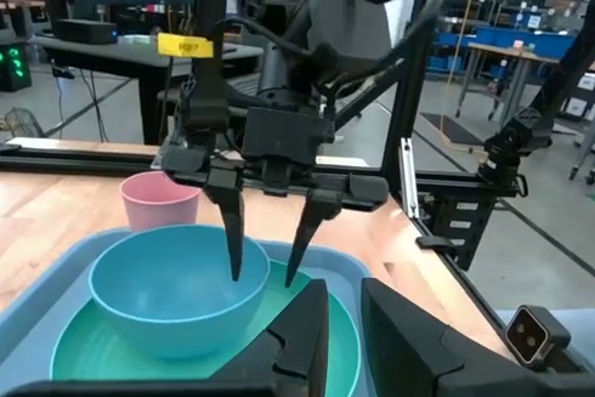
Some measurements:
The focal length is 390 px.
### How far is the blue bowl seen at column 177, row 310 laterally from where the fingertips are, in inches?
5.3 in to the left

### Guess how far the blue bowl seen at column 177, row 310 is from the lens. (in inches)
approx. 15.1 in

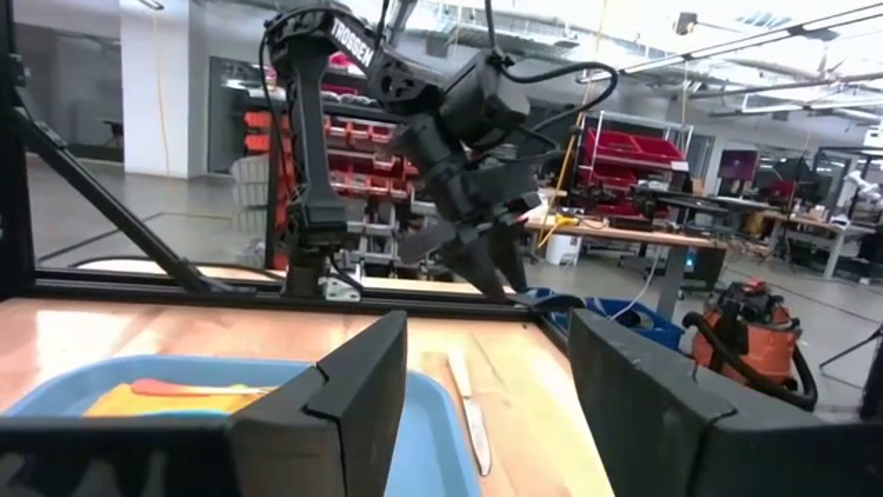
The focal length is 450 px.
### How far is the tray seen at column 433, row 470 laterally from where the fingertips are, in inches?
0.8 in to the left

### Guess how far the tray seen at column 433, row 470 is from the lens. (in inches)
approx. 14.3 in

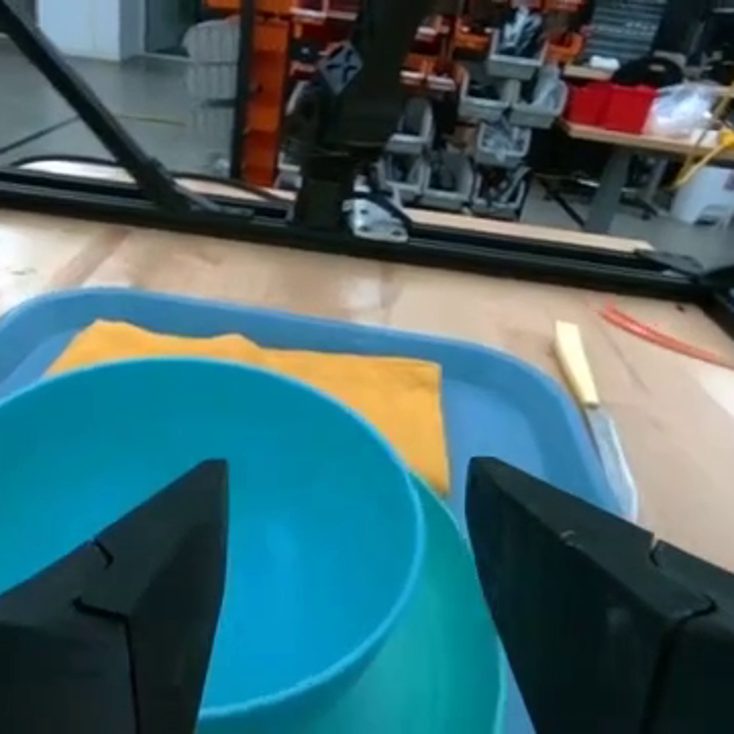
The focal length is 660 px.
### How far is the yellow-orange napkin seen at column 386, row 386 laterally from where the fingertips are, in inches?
2.0 in to the right

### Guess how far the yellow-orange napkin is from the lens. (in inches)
approx. 15.6 in

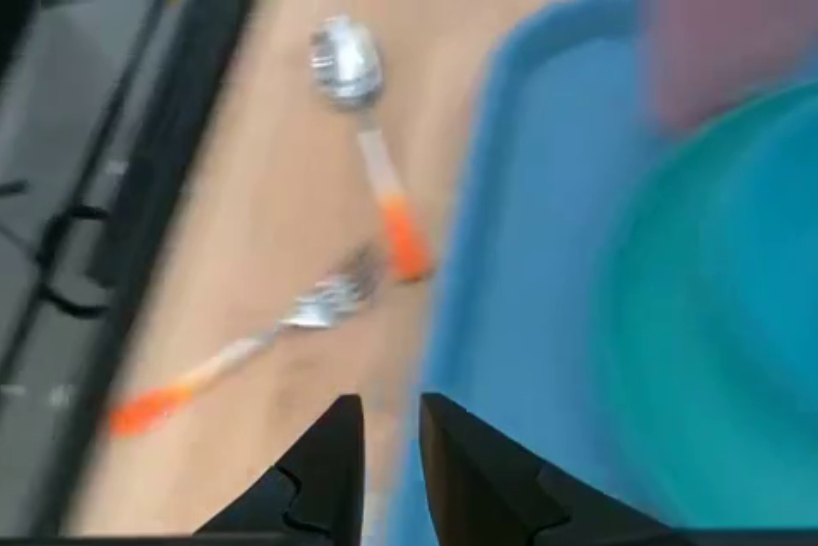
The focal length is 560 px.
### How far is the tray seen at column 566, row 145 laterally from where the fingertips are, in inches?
4.8 in to the right

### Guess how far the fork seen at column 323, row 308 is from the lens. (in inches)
approx. 13.2 in

